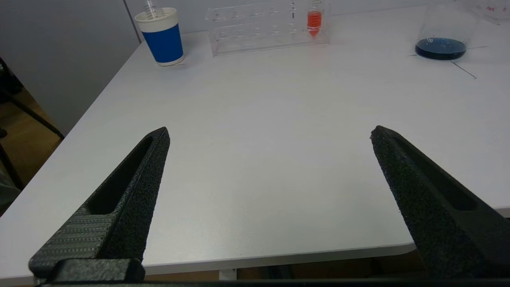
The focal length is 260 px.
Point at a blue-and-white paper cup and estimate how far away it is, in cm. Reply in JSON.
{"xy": [160, 28], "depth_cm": 47.1}
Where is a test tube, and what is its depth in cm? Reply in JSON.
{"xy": [314, 24], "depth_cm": 50.4}
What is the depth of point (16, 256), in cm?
23.4
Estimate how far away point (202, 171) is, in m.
0.290
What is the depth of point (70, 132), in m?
0.376
